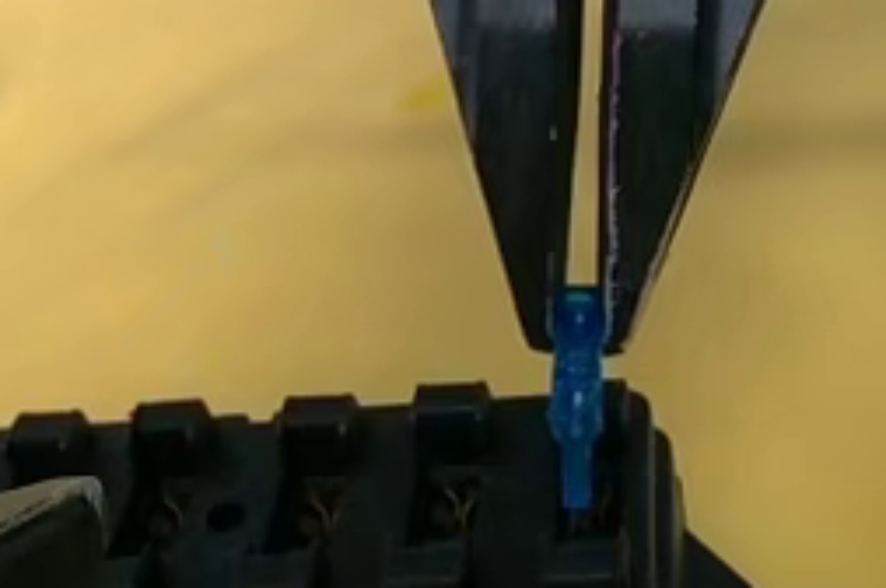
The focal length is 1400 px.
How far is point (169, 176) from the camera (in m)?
0.261
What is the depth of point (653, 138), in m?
0.129
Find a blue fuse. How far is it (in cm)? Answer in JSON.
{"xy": [579, 323], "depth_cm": 13.0}
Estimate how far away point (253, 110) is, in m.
0.277
